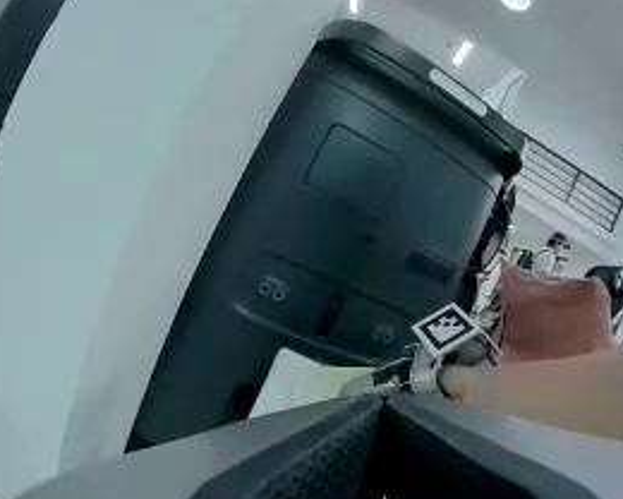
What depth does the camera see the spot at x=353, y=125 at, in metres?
0.607m
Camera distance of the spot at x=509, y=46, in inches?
203.9in
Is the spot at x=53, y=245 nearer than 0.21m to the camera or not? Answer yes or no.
no
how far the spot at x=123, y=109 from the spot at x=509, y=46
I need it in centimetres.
694.9cm
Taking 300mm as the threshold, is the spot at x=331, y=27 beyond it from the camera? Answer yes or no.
yes
